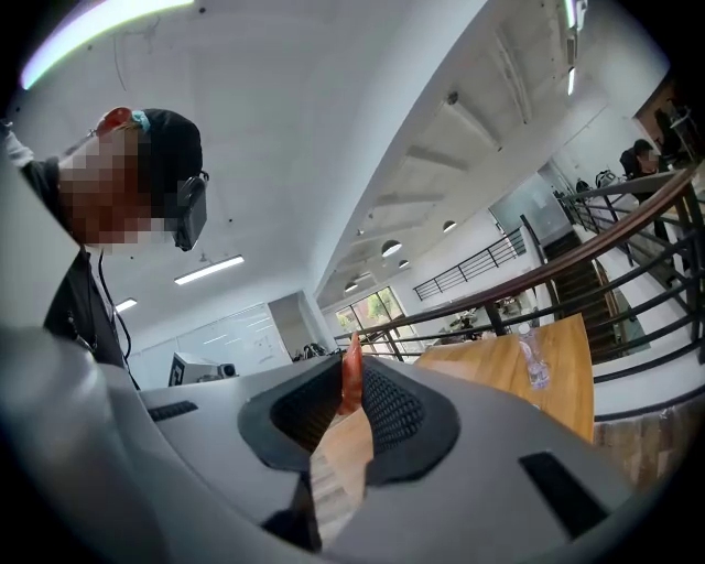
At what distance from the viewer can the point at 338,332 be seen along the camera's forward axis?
19.772 feet

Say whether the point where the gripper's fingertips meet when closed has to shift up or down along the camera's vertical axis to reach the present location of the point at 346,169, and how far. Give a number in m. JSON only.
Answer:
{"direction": "up", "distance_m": 0.991}

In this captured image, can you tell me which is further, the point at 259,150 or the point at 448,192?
the point at 448,192

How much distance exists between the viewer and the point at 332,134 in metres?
1.263

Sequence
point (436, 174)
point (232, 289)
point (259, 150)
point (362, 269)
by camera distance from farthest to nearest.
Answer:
point (362, 269), point (436, 174), point (232, 289), point (259, 150)

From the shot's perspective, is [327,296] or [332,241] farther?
[327,296]

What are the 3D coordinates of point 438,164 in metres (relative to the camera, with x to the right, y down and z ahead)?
(2.049, -2.782, 3.351)

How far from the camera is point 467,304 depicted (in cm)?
86.1

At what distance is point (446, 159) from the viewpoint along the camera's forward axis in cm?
325.7

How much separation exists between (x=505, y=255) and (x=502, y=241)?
0.414 metres

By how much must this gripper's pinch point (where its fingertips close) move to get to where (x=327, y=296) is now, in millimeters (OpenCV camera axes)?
(-949, 586, 5715)

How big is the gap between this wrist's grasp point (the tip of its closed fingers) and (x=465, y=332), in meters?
1.103

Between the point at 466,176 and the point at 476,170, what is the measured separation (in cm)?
37.9

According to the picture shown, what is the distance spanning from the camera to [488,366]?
1.734 feet

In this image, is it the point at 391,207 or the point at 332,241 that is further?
the point at 391,207

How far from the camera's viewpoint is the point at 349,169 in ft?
4.055

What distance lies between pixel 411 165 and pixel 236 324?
4.753 meters

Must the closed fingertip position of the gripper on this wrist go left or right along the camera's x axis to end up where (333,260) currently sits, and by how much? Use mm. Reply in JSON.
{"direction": "left", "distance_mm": 283}

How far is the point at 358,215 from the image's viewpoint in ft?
4.878

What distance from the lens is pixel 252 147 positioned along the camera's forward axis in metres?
1.490

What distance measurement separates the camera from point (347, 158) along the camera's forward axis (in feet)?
3.980

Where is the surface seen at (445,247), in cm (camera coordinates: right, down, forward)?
(338.5, -117.6, 573.1)

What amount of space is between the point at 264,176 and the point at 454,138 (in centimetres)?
385.8

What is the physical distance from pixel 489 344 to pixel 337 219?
1594 mm

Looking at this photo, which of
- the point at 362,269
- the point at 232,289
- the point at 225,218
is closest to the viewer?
the point at 225,218

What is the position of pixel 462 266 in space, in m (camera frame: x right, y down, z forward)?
(3.776, -0.450, 5.285)

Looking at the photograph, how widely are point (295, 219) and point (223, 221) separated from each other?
1225 mm
